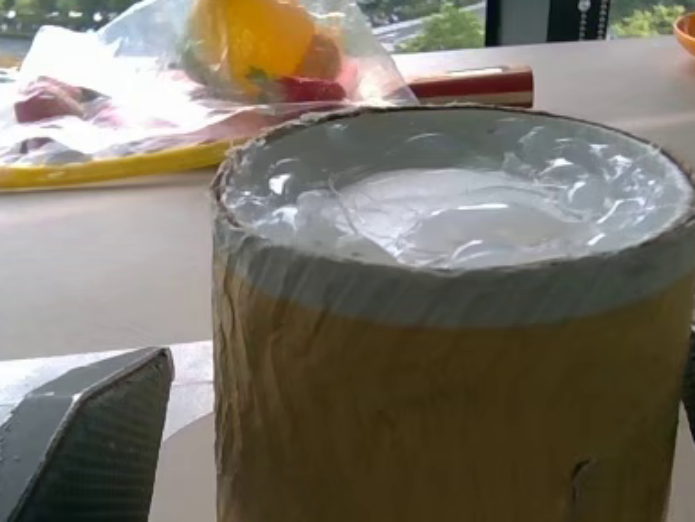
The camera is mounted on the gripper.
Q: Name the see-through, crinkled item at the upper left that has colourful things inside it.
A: a clear plastic bag
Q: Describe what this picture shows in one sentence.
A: A worn brown cylindrical container with clear, shiny plastic-like material inside its rim stands close to the camera, with a clear bag of colourful items on a pale surface behind it and greenery outside a window.
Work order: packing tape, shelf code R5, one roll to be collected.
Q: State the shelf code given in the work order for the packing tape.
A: The shelf code for the packing tape is R5.
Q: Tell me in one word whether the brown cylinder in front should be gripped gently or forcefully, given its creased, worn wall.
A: Gently
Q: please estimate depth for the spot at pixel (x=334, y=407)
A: The spot at pixel (x=334, y=407) sits about 7.1 cm away.
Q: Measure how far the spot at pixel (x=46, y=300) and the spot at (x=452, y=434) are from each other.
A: Approximately 21.7 cm.
